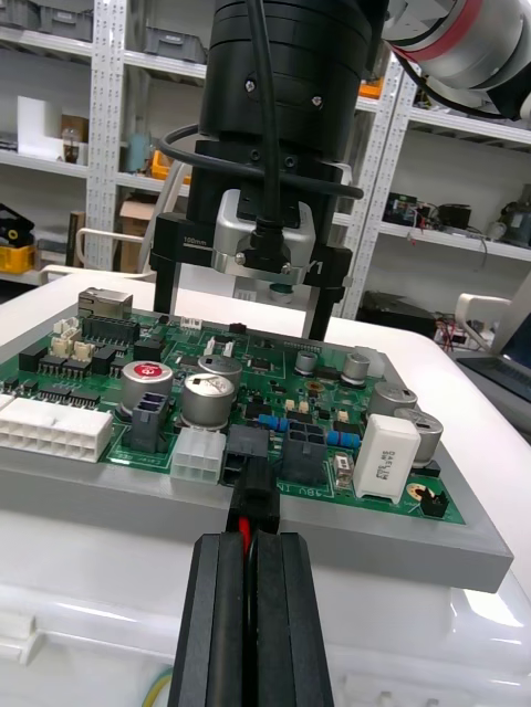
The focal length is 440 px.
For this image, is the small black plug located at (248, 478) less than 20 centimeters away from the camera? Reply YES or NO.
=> YES
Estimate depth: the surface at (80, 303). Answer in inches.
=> 9.4 inches
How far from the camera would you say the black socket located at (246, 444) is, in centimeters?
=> 13.3 centimeters
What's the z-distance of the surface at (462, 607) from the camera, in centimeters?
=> 13.8 centimeters
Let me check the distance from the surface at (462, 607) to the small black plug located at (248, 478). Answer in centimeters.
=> 8.6 centimeters
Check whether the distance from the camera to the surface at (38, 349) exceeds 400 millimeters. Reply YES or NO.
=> NO
